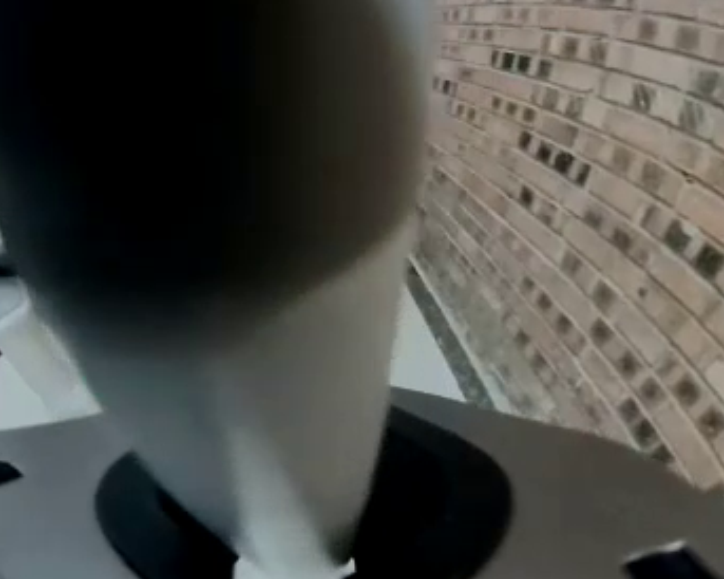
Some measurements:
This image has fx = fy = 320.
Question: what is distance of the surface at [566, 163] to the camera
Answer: Close to 60.7 centimetres.

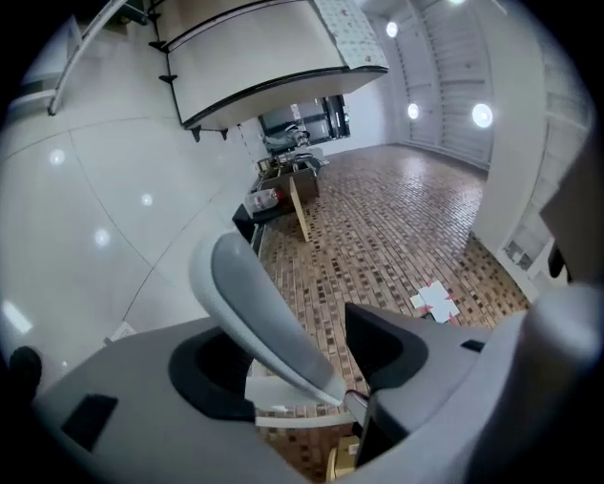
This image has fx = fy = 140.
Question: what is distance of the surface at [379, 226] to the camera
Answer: Close to 148.5 centimetres.

